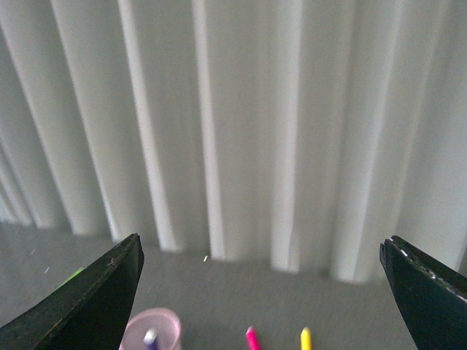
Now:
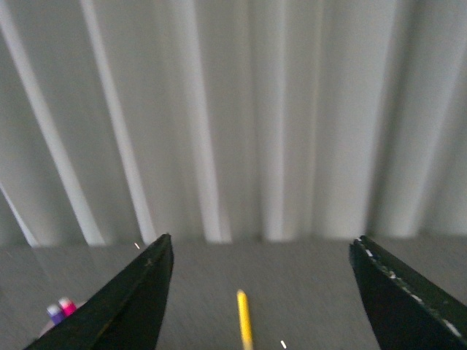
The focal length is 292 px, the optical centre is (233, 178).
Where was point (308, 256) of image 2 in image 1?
[381, 305]
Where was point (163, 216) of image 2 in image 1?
[233, 235]
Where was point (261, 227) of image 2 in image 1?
[331, 262]
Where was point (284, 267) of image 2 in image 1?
[353, 311]
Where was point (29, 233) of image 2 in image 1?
[113, 229]
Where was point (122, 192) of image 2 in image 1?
[198, 204]
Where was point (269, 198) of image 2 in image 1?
[345, 235]
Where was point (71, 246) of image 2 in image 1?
[145, 246]
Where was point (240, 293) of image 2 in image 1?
[304, 331]
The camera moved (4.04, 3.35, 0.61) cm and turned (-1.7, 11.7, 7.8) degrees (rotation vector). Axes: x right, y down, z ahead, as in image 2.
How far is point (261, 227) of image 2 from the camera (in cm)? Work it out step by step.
Same point in image 1: (331, 262)
Lens distortion: small
With the camera's turn undone = (331, 262) rotated by (1.7, -11.7, -7.8) degrees = (277, 240)
Disparity in x = 277 - 261 = 16 px
Pixels from centre = 277 - 233 = 44 px
Depth = (focal length * move right - pixels from centre * move ahead) / disparity = (292 * 4.04 - 44 * 0.61) / 16 = (1179.68 - 26.84) / 16 = 1152.84 / 16 = 72.1 cm
